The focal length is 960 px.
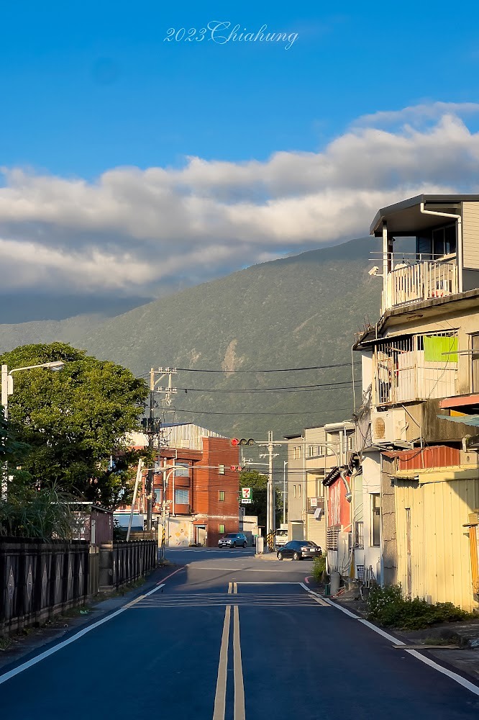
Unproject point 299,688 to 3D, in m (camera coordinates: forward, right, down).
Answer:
(11.71, 0.74, 4.03)

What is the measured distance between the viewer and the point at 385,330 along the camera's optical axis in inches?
1264

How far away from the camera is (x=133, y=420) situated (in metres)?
54.6

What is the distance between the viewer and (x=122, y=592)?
118 ft

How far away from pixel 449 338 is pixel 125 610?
12385 mm

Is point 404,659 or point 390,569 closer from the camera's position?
point 404,659

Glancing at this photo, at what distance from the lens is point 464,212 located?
2992cm

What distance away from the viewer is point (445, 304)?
28.1m

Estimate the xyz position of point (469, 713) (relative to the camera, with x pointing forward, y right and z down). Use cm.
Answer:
(986, 237, 365)

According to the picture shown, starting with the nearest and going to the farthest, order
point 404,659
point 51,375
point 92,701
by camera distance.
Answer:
point 92,701 → point 404,659 → point 51,375

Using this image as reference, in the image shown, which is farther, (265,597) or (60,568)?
(265,597)

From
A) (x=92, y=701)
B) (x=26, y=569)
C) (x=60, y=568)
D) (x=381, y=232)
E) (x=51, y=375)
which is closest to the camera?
(x=92, y=701)

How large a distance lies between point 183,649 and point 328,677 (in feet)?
13.9

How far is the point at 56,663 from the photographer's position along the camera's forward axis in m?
14.3

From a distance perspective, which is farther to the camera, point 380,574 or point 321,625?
point 380,574

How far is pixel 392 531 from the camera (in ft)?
94.9

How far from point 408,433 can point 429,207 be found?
7.24 m

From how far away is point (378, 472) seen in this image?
3344 centimetres

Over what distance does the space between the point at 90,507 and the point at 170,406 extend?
36.4 metres

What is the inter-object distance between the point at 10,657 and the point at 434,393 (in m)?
16.9

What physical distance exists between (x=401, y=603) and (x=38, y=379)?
34.8 meters

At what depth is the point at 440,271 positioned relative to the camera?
3081cm

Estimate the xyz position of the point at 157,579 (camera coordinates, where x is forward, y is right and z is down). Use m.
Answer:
(47.44, -4.09, 10.91)
